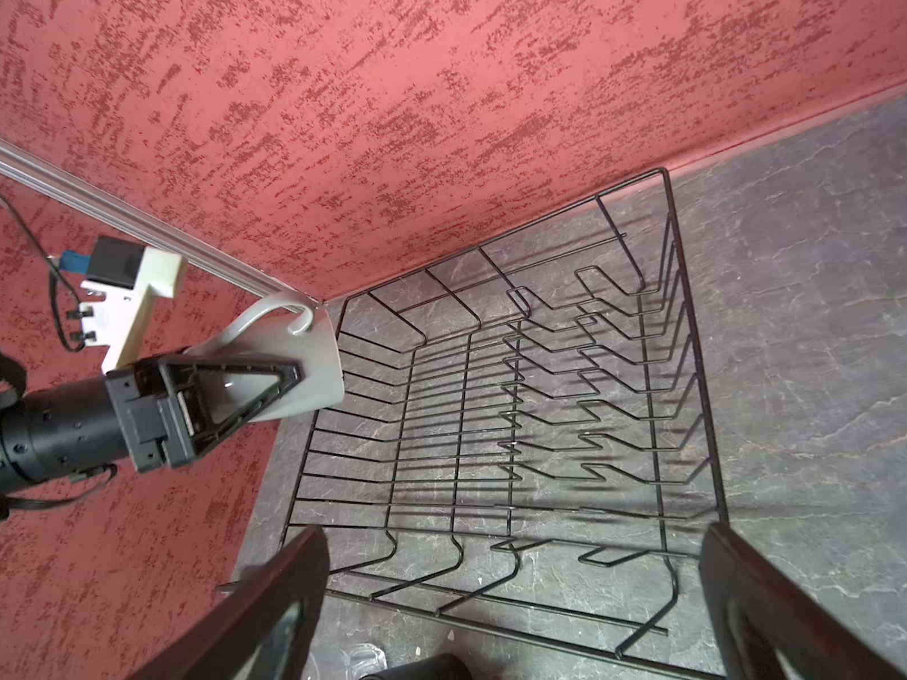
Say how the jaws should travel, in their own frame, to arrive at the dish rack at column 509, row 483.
0.5 centimetres right, 24.7 centimetres down, 24.8 centimetres forward

